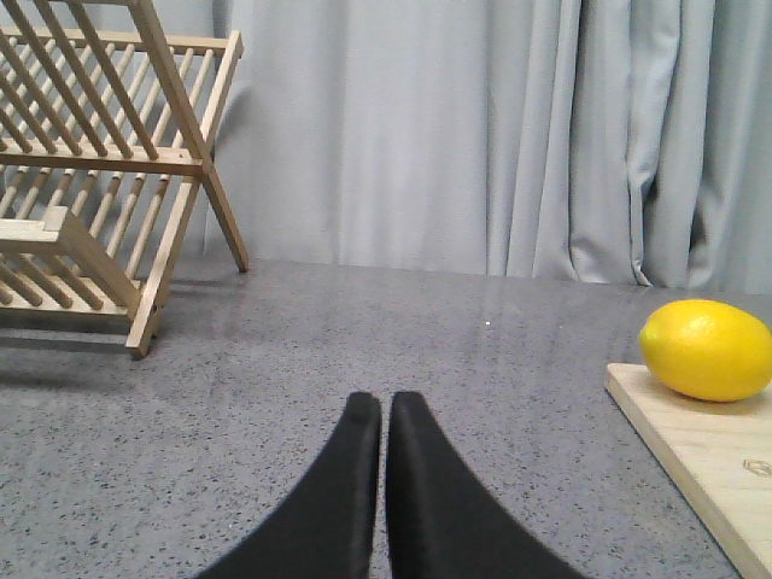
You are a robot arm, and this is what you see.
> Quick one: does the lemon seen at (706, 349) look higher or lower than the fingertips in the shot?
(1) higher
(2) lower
(1)
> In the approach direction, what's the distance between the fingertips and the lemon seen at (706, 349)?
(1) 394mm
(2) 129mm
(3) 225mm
(3)
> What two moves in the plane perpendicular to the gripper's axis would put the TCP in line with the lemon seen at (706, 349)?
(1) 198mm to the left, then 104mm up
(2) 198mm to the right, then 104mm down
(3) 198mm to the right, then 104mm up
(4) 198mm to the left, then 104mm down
(2)
